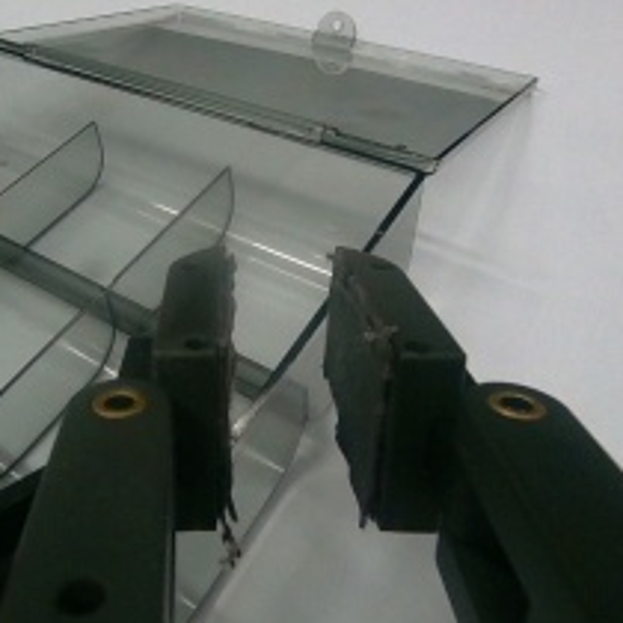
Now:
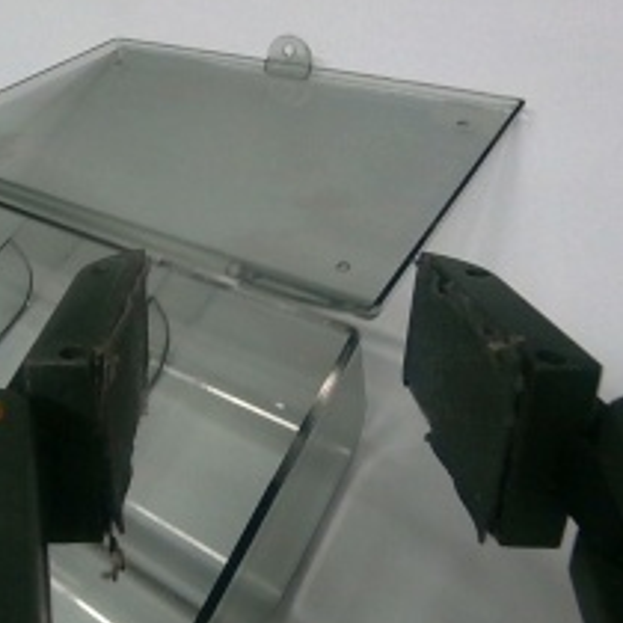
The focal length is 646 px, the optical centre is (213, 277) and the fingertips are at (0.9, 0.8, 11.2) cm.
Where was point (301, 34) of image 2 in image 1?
[348, 12]
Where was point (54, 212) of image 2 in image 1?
[157, 88]
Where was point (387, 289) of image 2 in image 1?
[443, 154]
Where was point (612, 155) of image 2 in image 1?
[608, 123]
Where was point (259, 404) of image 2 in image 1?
[300, 257]
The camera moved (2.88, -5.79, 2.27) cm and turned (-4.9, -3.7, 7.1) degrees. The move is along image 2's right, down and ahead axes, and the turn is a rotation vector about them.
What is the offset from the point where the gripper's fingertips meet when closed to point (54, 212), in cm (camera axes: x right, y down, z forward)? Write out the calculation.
Same point in image 1: (157, 88)
Lens distortion: small
Without the rotation = (157, 88) rotated by (4.9, 3.7, -7.1) degrees = (171, 34)
Parallax in y = 34 - 212 = -178 px
Pixels from centre = 34 - 277 = -243 px
Depth = (focal length * move down - pixels from centre * move ahead) / parallax = (646 * (-5.79) - (-243) * 2.27) / (-178) = (-3740.34 - (-551.61)) / (-178) = -3188.73 / (-178) = 17.9 cm
Right of the camera = (x - centre x) * depth / focal length = (54 - 213) * 17.9 / 646 = -4.4 cm
Down from the camera = (y - centre y) * depth / focal length = (212 - 277) * 17.9 / 646 = -1.8 cm
From the fingertips = (right, down, depth) - fingertips = (-4.4, -1.8, 17.9) - (0.9, 0.8, 11.2) = (-5.3, -2.6, 6.7) cm
Is that point where the fingertips would close? no
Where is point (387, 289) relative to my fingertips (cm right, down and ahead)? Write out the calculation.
Same point in image 1: (443, 154)
Lens distortion: small
Without the rotation = (443, 154) rotated by (4.9, 3.7, -7.1) degrees = (475, 60)
Parallax in y = 60 - 289 = -229 px
Pixels from centre = 60 - 277 = -217 px
Depth = (focal length * move down - pixels from centre * move ahead) / parallax = (646 * (-5.79) - (-217) * 2.27) / (-229) = (-3740.34 - (-492.59)) / (-229) = -3247.75 / (-229) = 14.2 cm
Right of the camera = (x - centre x) * depth / focal length = (387 - 213) * 14.2 / 646 = 3.8 cm
Down from the camera = (y - centre y) * depth / focal length = (289 - 277) * 14.2 / 646 = 0.3 cm
From the fingertips = (right, down, depth) - fingertips = (3.8, 0.3, 14.2) - (0.9, 0.8, 11.2) = (2.9, -0.5, 3.0) cm
Is that point where the fingertips would close? no
